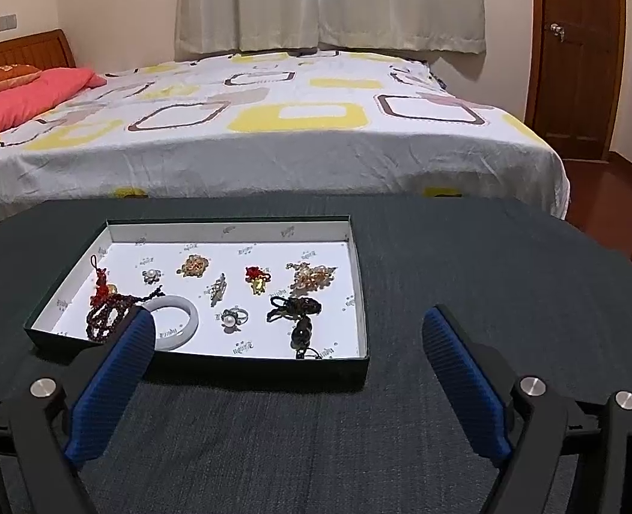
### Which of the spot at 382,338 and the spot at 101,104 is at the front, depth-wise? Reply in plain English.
Going with the spot at 382,338.

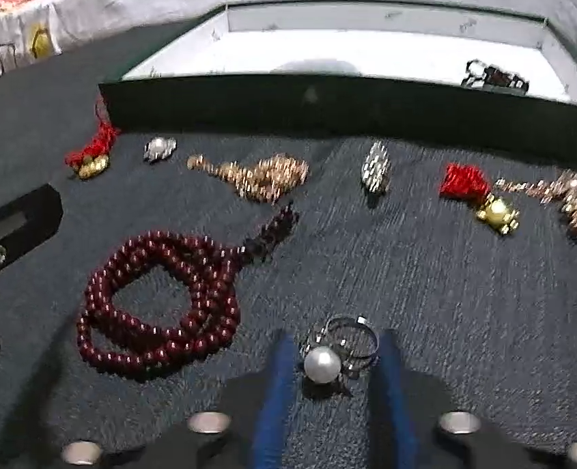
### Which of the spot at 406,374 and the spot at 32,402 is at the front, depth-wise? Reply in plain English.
Going with the spot at 406,374.

